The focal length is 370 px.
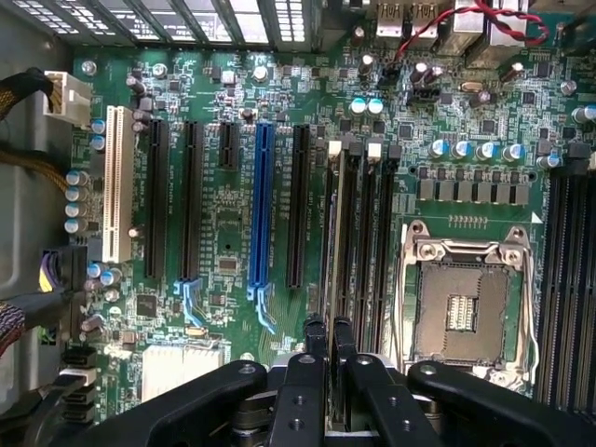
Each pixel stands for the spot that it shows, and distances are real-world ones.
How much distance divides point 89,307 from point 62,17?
157mm

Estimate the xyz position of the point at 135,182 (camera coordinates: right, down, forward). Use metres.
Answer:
(-0.094, -0.026, 0.212)

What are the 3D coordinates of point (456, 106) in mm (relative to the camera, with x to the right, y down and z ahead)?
(89, -68, 203)

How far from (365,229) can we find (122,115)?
14.6cm

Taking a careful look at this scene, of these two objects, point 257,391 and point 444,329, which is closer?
point 257,391

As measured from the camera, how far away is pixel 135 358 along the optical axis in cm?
21.8

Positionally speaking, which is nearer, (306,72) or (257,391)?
(257,391)

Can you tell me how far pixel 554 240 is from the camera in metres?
0.20

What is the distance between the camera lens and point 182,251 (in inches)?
8.07

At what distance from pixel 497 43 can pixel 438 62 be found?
0.03m

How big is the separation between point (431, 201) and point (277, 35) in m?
0.12

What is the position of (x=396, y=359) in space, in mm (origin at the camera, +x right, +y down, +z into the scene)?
(56, 75, 208)

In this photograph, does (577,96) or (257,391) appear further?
(577,96)

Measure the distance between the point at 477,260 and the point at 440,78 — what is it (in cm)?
10.4

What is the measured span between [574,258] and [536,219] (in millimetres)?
29

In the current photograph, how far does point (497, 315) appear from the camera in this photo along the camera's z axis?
0.675 feet

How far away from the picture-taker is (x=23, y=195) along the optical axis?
190mm

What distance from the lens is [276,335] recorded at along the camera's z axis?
21.4 cm

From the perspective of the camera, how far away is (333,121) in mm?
207

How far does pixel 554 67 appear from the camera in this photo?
0.659 feet

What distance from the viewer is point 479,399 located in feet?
0.29
